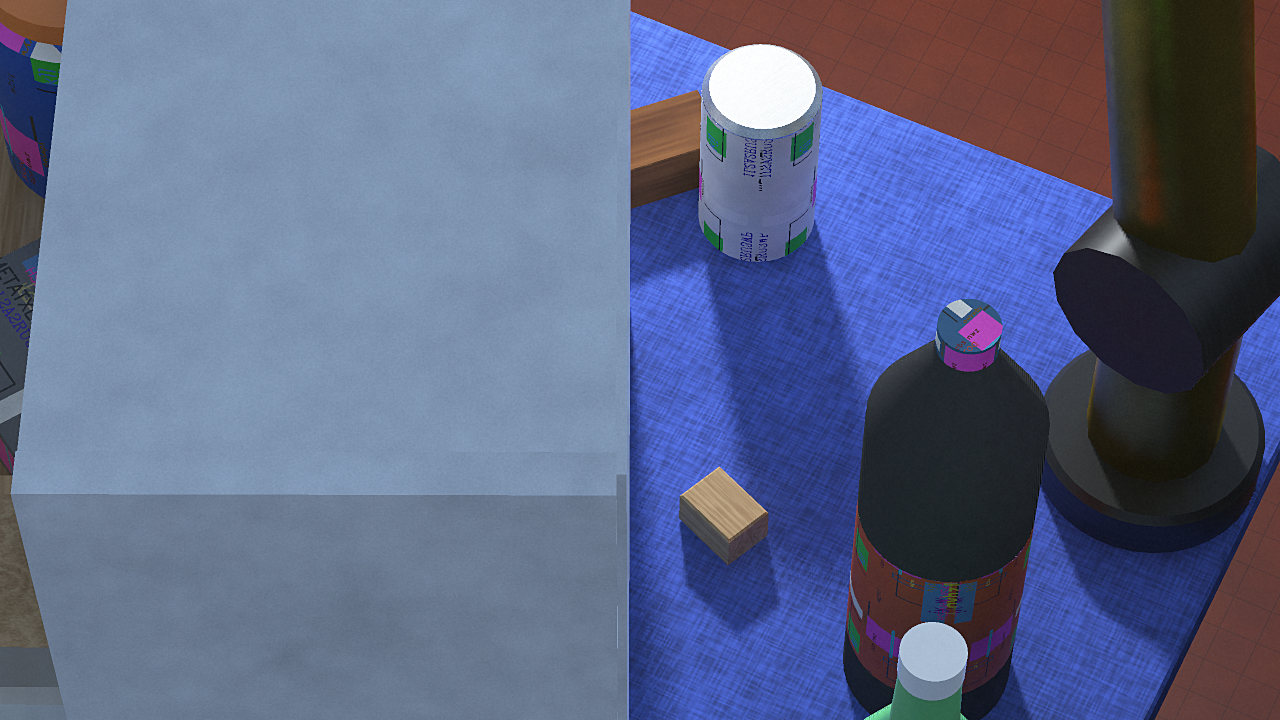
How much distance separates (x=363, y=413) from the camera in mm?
1333

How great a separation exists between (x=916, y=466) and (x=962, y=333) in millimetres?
77

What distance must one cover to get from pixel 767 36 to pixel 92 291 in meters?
1.77

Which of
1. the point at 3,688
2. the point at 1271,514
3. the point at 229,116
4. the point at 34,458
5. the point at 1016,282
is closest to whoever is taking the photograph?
the point at 34,458

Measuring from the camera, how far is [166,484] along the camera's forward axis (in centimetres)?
131.6

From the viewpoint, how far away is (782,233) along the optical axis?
213.1 cm

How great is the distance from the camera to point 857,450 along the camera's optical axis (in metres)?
2.08

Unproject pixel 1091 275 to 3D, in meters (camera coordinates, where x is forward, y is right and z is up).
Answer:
(1.897, 0.225, 0.042)

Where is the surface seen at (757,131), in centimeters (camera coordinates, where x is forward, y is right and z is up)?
(205.5, 6.3, 12.3)

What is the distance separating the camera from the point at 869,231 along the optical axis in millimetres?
2167

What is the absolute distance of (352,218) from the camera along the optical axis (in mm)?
1381

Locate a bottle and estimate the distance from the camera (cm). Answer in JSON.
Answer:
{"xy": [945, 507], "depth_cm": 180.0}

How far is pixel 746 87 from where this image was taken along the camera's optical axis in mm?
2070

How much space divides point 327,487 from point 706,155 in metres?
0.81

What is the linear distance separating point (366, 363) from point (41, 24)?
22.6 centimetres

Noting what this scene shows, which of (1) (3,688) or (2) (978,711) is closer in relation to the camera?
(1) (3,688)

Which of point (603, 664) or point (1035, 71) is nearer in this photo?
point (603, 664)

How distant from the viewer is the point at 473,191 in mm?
1388
